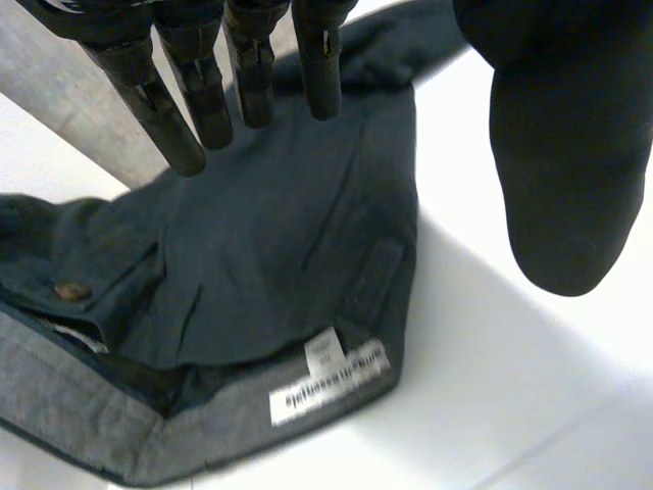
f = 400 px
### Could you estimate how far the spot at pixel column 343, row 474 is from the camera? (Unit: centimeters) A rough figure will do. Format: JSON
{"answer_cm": 22}

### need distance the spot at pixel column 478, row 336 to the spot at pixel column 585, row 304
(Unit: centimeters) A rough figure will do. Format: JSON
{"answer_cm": 6}

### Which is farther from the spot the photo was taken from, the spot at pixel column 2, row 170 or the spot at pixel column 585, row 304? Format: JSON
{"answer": "spot at pixel column 2, row 170"}

